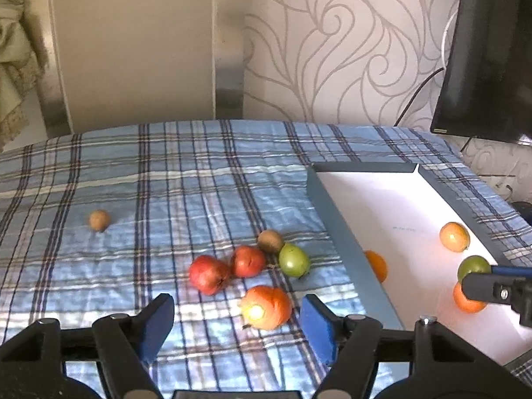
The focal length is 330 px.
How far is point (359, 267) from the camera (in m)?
0.27
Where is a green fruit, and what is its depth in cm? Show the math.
Pixel: (293, 260)
Opposite edges: (279, 253), (308, 270)
Size in the image = sqrt((308 - 279)^2 + (270 - 253)^2) = 34 px
Real size ≈ 3.1 cm
Distance from the camera = focal length * real size / size in the image = 330 * 3.1 / 34 = 30.1 cm
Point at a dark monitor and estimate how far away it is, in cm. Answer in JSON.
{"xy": [505, 106], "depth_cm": 61.9}
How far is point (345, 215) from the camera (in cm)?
36.9
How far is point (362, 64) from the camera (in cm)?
61.4
